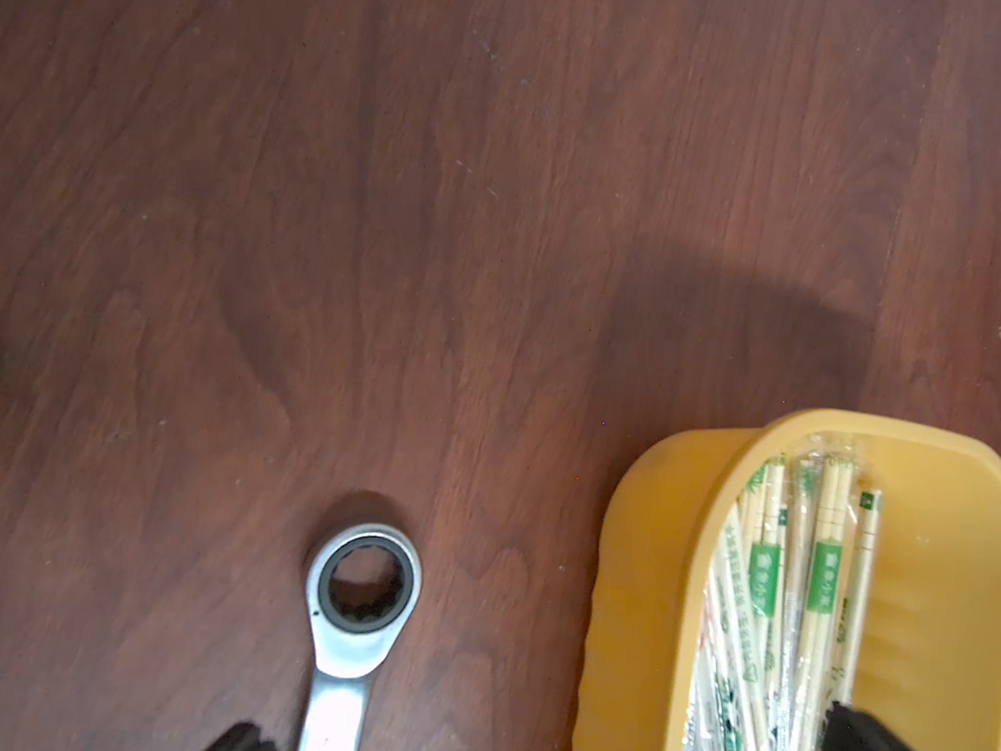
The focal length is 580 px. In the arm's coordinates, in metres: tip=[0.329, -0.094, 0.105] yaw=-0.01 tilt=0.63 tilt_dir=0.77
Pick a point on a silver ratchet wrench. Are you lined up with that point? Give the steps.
Silver ratchet wrench: pixel (352, 633)
Where the gripper would land if lowered vertically: (428, 573)
Gap right in the picture ≈ -0.021 m
Gap up in the picture ≈ -0.013 m
Picture right, in the arm's axes = (cos(yaw), sin(yaw)) = (cos(-0.01), sin(-0.01)) = (1.000, -0.010)
Picture up, in the arm's axes = (-sin(yaw), cos(yaw)) = (0.010, 1.000)
Move = gap right * picture right + gap up * picture up = -0.021 * (1.000, -0.010) + (-0.013) * (0.010, 1.000) = (-0.021, -0.013) m
Target = tip + move = (0.329, -0.094) + (-0.021, -0.013) = (0.308, -0.107) m
Length of the move = sqrt((-0.021)^2 + (-0.013)^2) = 0.025 m
Lined up (within 0.02 m)? 0.025 >= 0.02, so no
